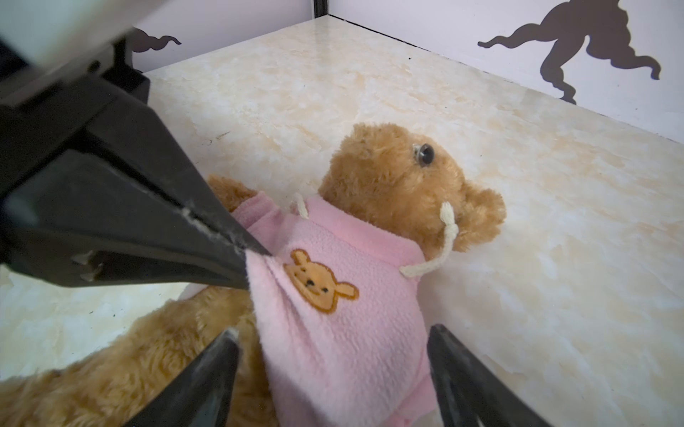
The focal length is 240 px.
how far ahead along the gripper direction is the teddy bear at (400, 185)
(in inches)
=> It's 3.3 inches.
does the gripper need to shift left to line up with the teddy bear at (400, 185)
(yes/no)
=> no
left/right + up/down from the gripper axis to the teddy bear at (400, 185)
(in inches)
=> Go 1.8 inches right and 1.0 inches up.
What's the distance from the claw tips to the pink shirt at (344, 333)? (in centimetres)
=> Around 0.7 centimetres to the pink shirt at (344, 333).
